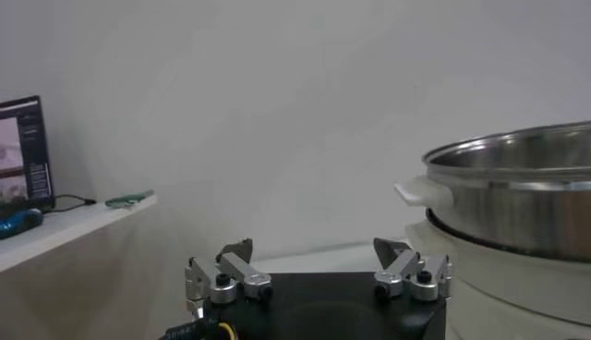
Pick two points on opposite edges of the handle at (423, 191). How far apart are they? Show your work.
Physical span ≈ 5.9 cm
Opposite edges: (397, 191), (451, 191)
Span in the image = 451 - 397 = 54 px
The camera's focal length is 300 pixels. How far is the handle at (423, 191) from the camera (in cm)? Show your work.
Depth = focal length * physical span / span in the image = 300 * 5.9 / 54 = 32.8 cm
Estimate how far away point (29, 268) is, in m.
0.79
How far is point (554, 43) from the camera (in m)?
0.59
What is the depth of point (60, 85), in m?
0.71
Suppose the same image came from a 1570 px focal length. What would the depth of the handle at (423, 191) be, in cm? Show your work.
Depth = focal length * physical span / span in the image = 1570 * 5.9 / 54 = 171.5 cm
